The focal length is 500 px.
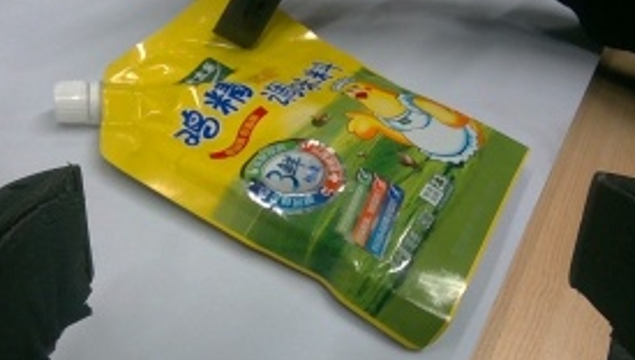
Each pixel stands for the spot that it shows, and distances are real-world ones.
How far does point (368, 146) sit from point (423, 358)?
0.281 ft

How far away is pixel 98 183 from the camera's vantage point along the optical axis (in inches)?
8.38

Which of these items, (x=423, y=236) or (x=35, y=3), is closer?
(x=423, y=236)

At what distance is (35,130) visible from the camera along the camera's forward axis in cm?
22.9

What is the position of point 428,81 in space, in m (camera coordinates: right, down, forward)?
(0.067, -0.060, 0.311)

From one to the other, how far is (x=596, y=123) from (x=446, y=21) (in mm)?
123

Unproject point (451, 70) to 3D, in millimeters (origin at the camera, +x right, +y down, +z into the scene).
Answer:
(85, -70, 324)

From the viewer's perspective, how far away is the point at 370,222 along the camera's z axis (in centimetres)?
19.3

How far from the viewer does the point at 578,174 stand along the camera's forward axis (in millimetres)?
301

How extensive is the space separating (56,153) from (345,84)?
0.454ft

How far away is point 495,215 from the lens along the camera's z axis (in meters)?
0.207

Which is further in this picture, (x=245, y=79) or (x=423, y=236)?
(x=245, y=79)

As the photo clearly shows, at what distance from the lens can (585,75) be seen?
1.140 ft

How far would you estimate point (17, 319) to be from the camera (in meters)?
0.065

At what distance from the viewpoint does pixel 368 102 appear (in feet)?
0.764

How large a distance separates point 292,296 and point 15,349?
0.431 ft

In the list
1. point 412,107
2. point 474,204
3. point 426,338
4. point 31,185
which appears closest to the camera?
point 31,185

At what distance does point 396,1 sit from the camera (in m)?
0.384

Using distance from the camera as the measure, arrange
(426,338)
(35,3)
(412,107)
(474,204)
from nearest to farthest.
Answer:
(426,338) → (474,204) → (412,107) → (35,3)

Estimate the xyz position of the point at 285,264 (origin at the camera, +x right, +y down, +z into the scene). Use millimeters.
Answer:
(-13, 33, 200)

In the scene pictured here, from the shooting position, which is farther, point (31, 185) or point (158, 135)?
point (158, 135)

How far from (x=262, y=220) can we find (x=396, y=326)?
0.063m

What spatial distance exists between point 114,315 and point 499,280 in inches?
6.02
